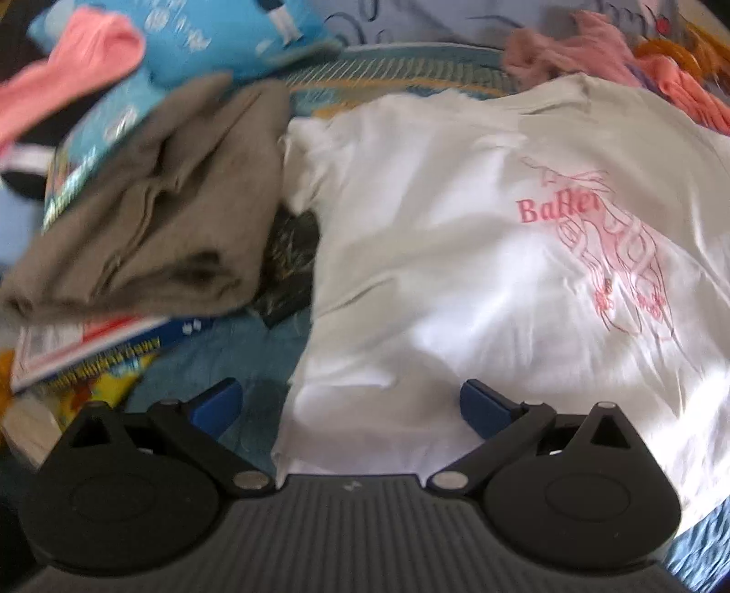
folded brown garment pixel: (151, 219)
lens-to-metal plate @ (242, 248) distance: No metal plate visible.
